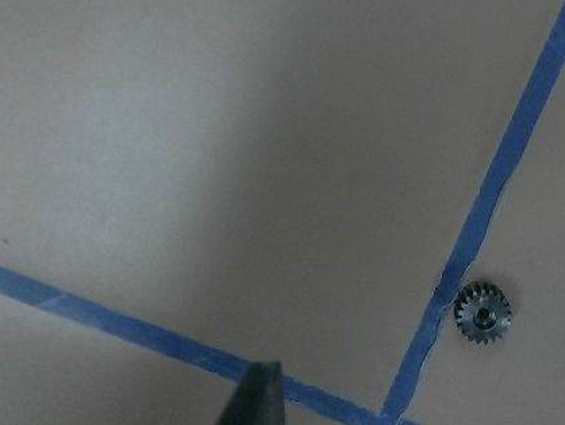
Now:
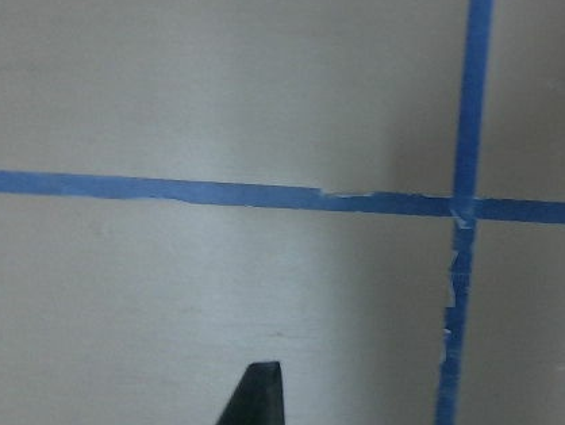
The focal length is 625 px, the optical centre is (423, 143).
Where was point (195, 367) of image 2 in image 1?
out of view
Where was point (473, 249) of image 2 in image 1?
out of view
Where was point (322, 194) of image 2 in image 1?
out of view
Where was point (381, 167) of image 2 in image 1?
out of view
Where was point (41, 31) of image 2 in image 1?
out of view
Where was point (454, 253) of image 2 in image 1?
out of view
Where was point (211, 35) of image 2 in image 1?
out of view
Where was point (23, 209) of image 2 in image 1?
out of view
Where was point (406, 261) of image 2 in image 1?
out of view
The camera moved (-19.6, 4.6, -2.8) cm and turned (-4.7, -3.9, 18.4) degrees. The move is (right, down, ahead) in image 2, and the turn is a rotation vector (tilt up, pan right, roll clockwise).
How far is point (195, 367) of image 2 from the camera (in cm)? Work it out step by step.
Same point in image 1: out of view, so can't triangulate
Depth by eye ≈ 28.5 cm
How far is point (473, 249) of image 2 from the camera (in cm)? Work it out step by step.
Same point in image 1: out of view, so can't triangulate
Depth by eye ≈ 27.9 cm
